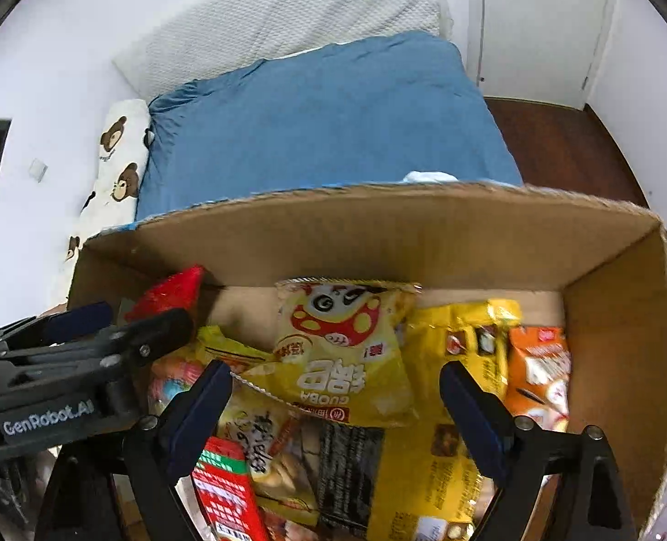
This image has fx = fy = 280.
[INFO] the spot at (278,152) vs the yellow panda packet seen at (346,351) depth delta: 576 mm.
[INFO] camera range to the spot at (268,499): 120 mm.
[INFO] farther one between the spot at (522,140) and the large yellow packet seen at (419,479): The spot at (522,140).
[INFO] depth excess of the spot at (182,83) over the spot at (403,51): 249 mm.
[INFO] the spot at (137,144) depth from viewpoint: 835 mm.
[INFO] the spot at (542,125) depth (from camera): 1059 mm.
